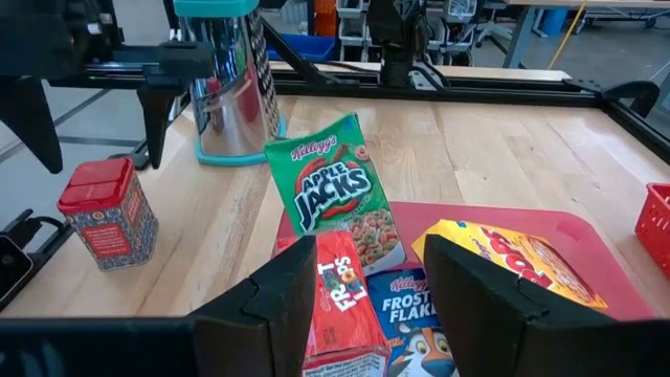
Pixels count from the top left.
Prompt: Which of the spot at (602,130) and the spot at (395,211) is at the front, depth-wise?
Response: The spot at (395,211).

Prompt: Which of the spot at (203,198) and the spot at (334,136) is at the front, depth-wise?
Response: The spot at (334,136).

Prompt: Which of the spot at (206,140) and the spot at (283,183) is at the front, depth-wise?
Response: The spot at (283,183).

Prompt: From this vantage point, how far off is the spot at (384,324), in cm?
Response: About 23.5 cm.

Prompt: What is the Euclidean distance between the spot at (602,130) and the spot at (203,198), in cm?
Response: About 60.1 cm.

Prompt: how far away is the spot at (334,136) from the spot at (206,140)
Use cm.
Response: About 25.0 cm.

